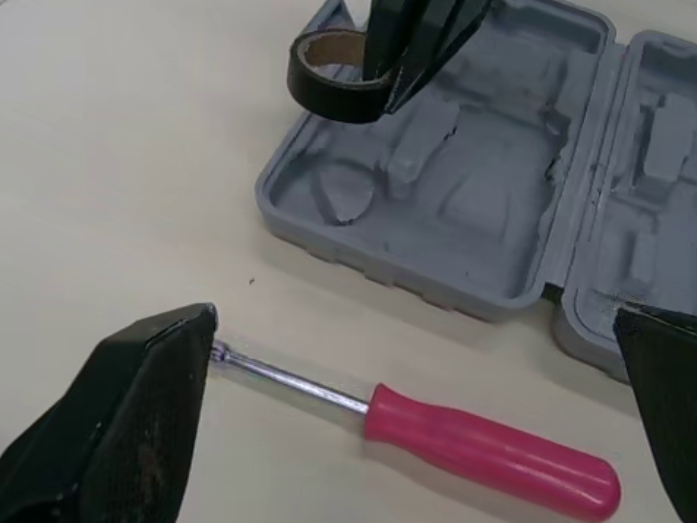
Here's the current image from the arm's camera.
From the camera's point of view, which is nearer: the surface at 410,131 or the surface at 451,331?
surface at 451,331
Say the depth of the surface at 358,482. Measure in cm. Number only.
19.2
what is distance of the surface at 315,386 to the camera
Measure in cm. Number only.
20.4
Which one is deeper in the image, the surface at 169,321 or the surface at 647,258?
surface at 647,258
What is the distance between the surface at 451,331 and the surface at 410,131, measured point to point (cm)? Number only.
9.5
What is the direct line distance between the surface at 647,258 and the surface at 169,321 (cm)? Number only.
21.1
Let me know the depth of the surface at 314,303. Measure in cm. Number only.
22.3
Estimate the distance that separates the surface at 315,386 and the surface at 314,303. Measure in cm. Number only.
3.4
